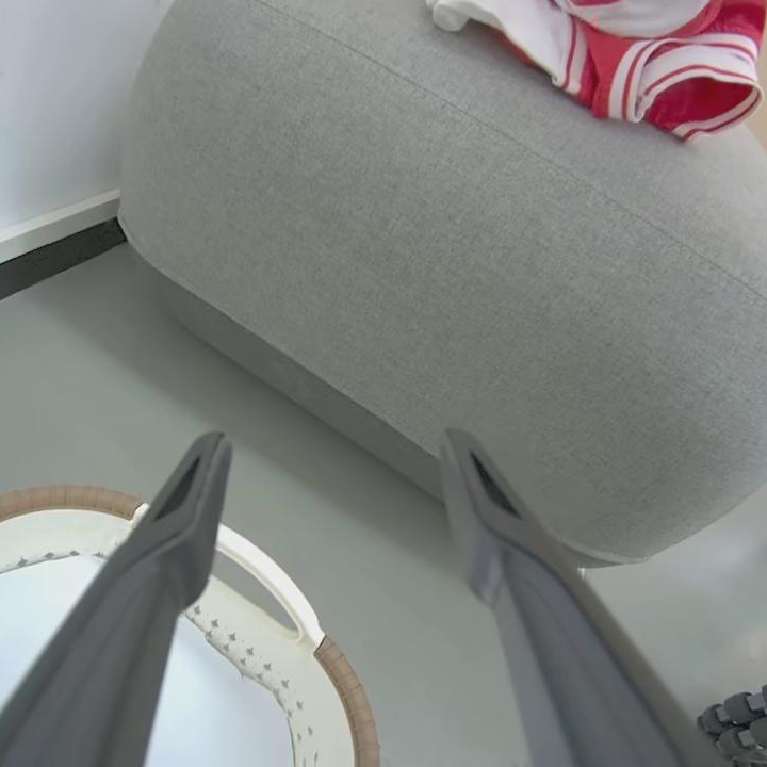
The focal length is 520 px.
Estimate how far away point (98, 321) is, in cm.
54.7
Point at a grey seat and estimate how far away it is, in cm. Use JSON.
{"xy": [466, 257], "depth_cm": 33.5}
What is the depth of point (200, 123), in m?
0.370
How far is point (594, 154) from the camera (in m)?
0.316
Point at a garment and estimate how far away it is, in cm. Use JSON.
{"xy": [650, 60], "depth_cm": 30.9}
